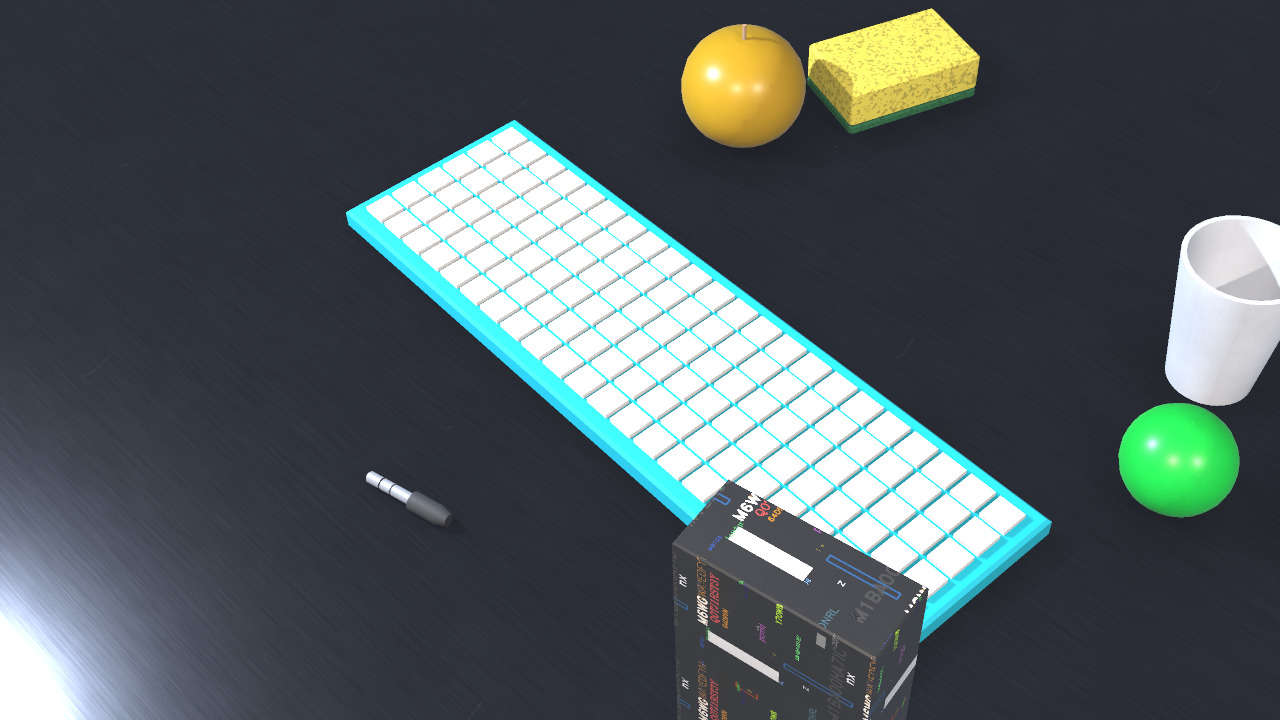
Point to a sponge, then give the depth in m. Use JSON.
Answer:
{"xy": [892, 70], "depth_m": 0.993}

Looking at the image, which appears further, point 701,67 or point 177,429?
point 701,67

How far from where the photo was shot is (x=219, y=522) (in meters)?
0.807

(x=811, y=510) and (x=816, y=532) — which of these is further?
(x=811, y=510)

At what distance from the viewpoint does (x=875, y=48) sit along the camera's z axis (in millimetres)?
1010

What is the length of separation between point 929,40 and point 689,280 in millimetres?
257

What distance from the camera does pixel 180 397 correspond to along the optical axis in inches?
34.15

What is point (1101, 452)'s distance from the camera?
819mm

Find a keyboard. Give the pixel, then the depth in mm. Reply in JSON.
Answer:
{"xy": [686, 366], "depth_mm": 851}

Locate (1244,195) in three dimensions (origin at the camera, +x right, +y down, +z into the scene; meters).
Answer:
(0.367, -0.100, 0.950)

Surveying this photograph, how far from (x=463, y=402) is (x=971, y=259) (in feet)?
1.015

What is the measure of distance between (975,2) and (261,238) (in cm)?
51.7

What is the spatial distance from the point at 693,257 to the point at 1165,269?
274 millimetres

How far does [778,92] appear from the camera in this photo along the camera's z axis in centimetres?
95.0

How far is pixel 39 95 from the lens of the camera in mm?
1059

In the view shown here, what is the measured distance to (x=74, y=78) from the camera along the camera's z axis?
107.1 cm

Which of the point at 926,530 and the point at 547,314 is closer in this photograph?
the point at 926,530

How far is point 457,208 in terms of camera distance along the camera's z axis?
0.941m

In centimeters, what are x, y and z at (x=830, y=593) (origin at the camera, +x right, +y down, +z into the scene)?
(6.6, 8.1, 54.2)
